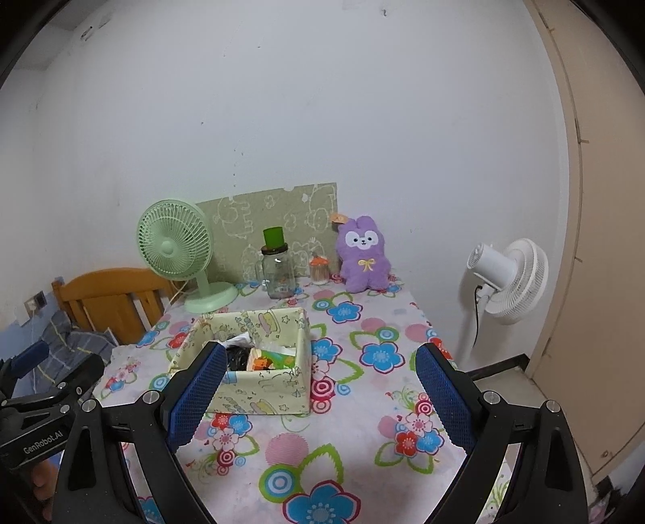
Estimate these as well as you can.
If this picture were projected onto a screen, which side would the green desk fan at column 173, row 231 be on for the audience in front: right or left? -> left
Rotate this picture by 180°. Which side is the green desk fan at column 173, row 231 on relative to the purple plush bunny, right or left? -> right
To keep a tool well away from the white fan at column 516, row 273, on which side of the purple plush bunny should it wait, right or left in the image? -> left
